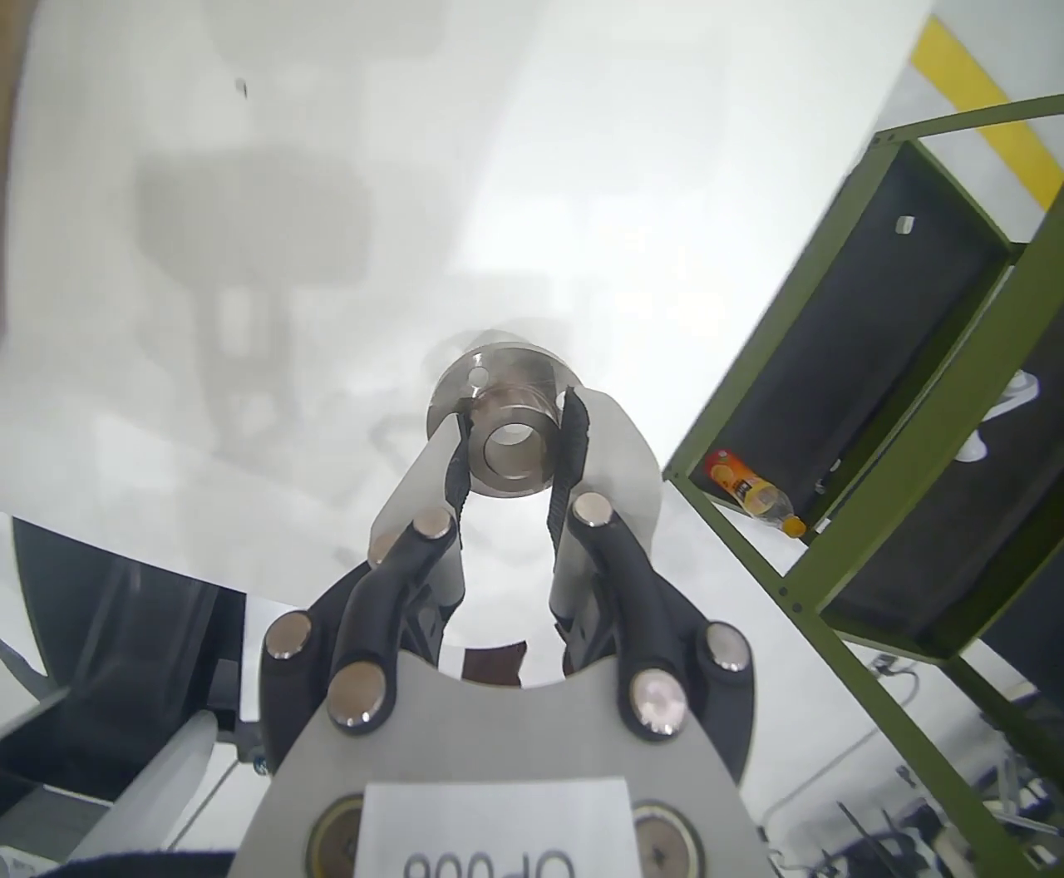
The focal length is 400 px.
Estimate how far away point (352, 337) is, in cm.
14.2
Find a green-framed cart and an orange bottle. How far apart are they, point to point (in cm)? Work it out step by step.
Green-framed cart: at (872, 402), depth ≈ 74.3 cm
Orange bottle: at (754, 489), depth ≈ 66.1 cm
Offset across the image ≈ 33.5 cm
Depth offset = 74.3 − 66.1 = 8.2 cm
Distance = √(offset across the image² + depth offset²) = √(33.5² + 8.2²) = 34.5 cm
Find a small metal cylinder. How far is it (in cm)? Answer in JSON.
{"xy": [499, 471], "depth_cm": 11.9}
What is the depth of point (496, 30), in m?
0.110
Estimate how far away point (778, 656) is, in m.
1.205
